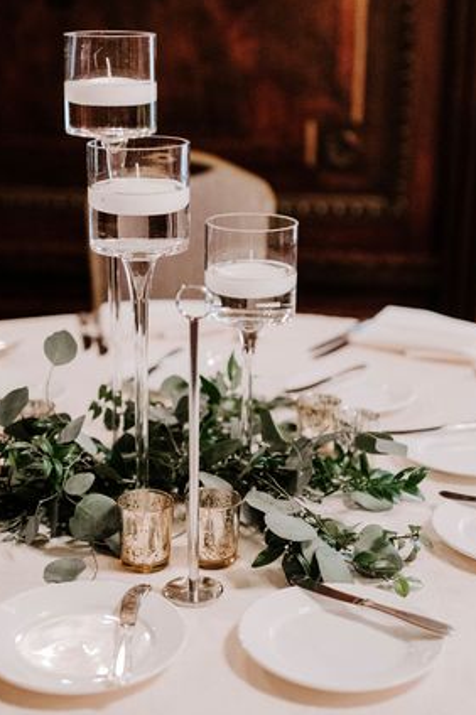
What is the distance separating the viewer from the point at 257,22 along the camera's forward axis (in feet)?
11.5

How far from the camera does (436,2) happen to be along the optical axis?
137 inches

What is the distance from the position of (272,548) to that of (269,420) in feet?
0.77

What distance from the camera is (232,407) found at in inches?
60.5

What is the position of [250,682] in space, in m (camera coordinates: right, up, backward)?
(0.01, -0.29, -1.02)

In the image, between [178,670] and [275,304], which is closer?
[178,670]

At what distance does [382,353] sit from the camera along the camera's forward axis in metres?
2.01

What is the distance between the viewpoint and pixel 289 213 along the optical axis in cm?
362

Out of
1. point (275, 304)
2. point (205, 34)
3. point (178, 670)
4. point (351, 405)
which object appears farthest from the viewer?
point (205, 34)

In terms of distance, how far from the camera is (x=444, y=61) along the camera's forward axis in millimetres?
3534

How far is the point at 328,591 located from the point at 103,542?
0.88 feet

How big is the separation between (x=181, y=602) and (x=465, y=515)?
386 millimetres

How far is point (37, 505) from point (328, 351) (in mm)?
837

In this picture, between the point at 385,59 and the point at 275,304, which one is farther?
the point at 385,59

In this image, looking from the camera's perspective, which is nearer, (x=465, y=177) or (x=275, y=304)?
(x=275, y=304)

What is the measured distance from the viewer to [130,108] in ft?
4.62

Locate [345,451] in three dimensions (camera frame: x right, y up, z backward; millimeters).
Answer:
(140, -122, -1476)

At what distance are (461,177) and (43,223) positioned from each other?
136 cm

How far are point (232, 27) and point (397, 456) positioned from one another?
234 centimetres

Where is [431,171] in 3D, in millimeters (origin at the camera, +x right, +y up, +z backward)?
(617, 596, -3608)

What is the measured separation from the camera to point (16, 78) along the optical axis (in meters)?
3.60

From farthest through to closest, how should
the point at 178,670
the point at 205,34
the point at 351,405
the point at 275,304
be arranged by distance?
the point at 205,34, the point at 351,405, the point at 275,304, the point at 178,670

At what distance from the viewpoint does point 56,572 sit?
45.5 inches
